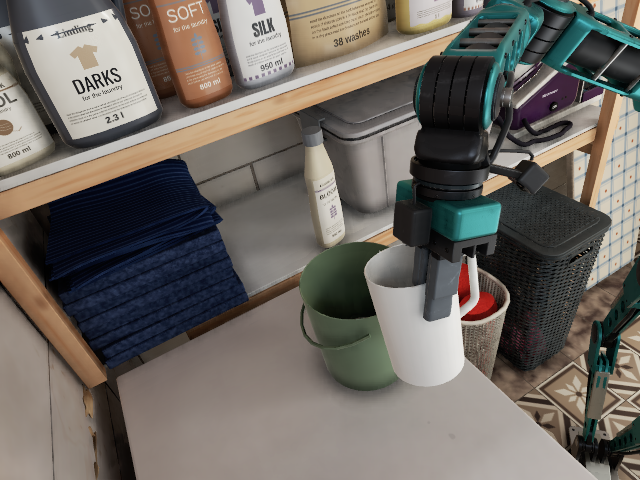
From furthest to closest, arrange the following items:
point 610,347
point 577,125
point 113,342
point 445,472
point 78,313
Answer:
point 577,125 → point 610,347 → point 113,342 → point 78,313 → point 445,472

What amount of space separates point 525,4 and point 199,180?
35.70 inches

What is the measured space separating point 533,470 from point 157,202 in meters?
0.768

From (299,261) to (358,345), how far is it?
15.43 inches

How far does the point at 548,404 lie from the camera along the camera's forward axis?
1.544 metres

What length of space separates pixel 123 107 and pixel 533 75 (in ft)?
3.659

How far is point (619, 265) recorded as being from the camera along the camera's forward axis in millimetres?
1946

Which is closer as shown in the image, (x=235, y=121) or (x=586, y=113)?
(x=235, y=121)

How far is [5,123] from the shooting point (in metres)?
0.621

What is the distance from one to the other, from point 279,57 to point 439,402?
2.080ft

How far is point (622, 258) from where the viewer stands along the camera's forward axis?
1.940 meters

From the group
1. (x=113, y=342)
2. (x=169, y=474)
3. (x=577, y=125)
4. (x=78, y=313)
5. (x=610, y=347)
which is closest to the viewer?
(x=169, y=474)

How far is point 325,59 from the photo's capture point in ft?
2.740

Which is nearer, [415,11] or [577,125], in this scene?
[415,11]

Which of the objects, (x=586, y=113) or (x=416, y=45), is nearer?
(x=416, y=45)

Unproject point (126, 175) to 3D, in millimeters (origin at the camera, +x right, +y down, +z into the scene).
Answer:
(-408, -136, 934)

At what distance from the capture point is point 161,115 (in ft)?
2.440

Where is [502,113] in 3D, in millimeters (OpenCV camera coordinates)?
(536, -371, 1301)

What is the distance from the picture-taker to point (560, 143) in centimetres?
125.6

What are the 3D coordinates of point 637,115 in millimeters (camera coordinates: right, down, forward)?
(1209, -474, 1688)

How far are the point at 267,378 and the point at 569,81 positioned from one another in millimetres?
1205

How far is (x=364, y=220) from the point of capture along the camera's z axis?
3.620ft

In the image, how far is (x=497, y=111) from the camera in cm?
36.3
